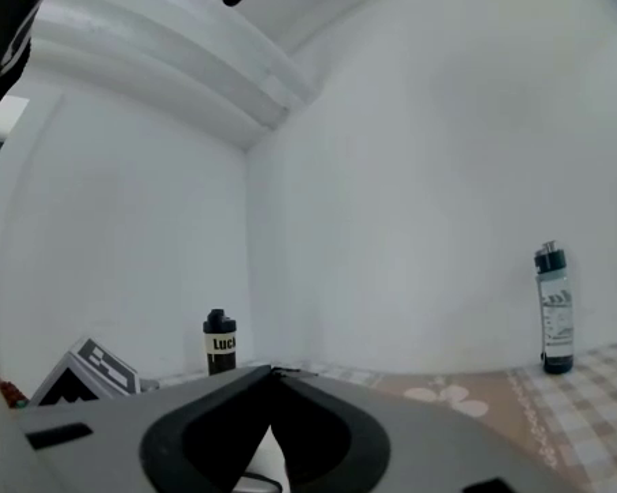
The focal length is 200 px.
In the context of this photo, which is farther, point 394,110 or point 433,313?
point 394,110

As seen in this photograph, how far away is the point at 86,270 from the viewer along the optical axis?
1.293 feet

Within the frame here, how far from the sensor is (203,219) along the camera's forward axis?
30.93 inches

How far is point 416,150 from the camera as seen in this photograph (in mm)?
568

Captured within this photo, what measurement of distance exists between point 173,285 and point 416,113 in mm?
996

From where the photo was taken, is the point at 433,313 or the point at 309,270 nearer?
the point at 433,313

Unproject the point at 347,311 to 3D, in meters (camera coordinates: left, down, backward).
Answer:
(-0.126, 0.198, -0.618)

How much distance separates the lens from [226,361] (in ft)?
1.406

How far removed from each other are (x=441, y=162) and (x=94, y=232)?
1.056 meters

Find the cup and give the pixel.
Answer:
(255, 481)

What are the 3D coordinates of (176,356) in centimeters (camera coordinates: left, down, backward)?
(45.1, 38.3, -55.6)

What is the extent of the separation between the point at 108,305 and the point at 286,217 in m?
0.718

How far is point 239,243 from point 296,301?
395 mm

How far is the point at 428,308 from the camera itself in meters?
0.490

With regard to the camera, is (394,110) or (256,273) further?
(256,273)

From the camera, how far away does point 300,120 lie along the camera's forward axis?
2.850ft

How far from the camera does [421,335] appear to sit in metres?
0.485

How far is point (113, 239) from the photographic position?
48.5cm
